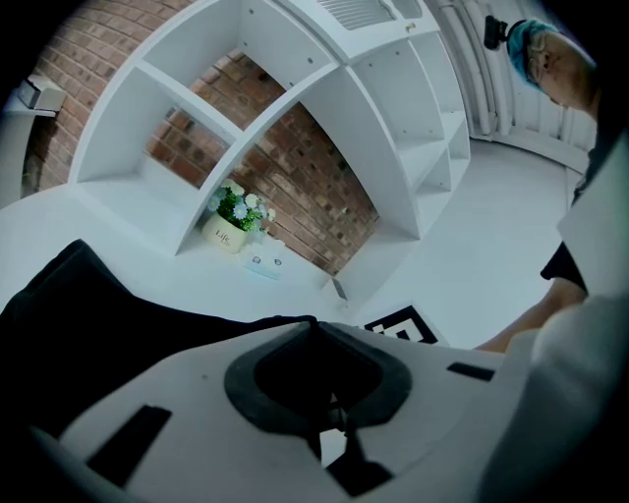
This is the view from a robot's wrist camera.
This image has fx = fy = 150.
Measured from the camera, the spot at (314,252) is 77.0 centimeters away.
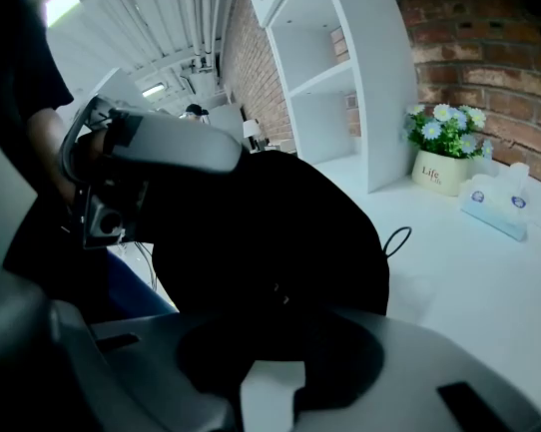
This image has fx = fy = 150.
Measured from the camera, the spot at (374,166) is 25.3 centimeters away.
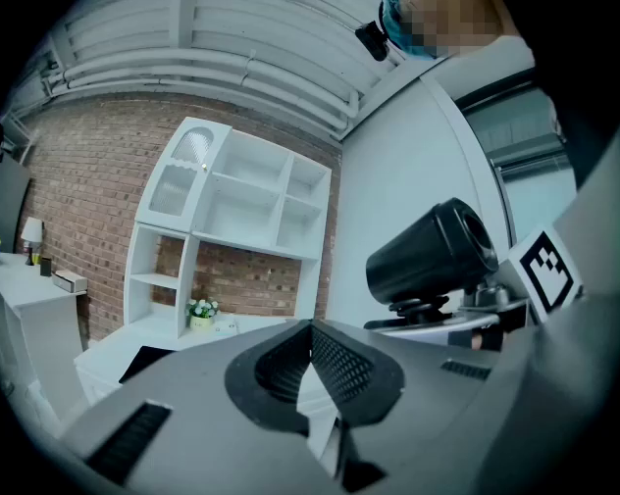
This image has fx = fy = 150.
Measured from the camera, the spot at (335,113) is 114.0 centimeters away.
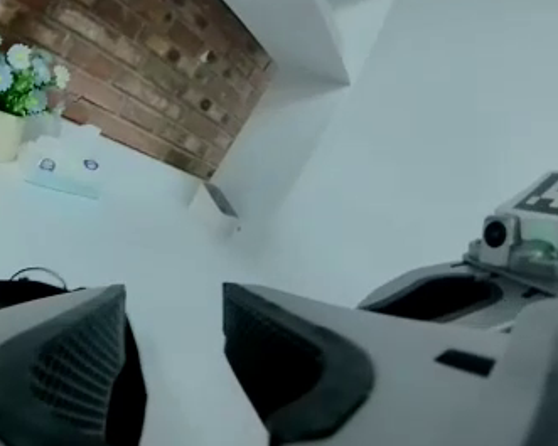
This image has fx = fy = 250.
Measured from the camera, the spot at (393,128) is 59.9 centimeters away.
